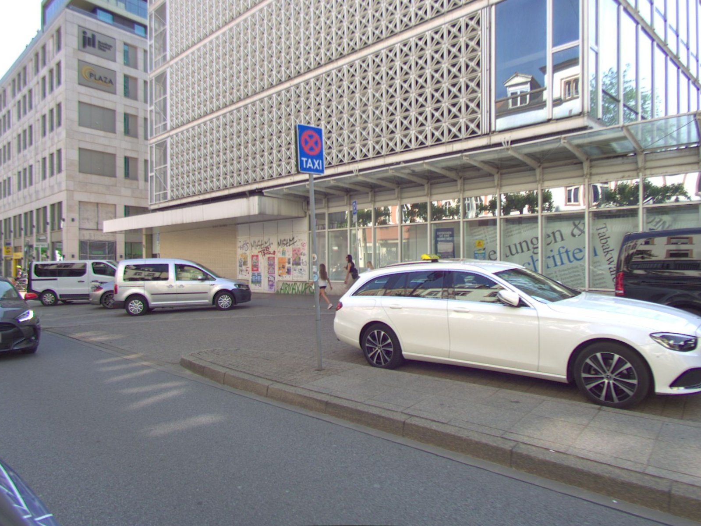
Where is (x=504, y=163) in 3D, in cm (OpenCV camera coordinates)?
(496, -311, 1400)

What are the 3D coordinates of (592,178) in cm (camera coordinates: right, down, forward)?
(688, -234, 1234)

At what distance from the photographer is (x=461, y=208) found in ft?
53.7

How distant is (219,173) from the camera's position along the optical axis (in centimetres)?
2319

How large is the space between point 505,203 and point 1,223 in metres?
68.4

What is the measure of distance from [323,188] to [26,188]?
4987cm

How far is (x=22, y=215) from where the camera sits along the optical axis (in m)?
51.0

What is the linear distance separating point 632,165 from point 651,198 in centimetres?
98

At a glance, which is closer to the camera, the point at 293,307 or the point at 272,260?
the point at 293,307

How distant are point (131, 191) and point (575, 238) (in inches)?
1725

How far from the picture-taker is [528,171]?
13.5 m

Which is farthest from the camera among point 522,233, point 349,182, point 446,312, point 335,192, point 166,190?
point 166,190

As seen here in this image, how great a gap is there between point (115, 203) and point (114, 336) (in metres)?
39.2

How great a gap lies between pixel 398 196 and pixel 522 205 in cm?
449

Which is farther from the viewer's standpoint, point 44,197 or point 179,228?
point 44,197

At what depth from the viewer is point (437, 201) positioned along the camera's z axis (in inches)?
627

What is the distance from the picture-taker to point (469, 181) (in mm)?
14841

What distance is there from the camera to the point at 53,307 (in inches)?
759

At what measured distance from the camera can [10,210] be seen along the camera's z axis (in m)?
54.4

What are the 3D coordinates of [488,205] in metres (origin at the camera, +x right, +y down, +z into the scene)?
(4.91, -1.98, 15.53)

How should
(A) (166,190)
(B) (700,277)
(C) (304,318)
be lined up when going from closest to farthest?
(B) (700,277) → (C) (304,318) → (A) (166,190)

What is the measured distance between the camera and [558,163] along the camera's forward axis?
1288 centimetres
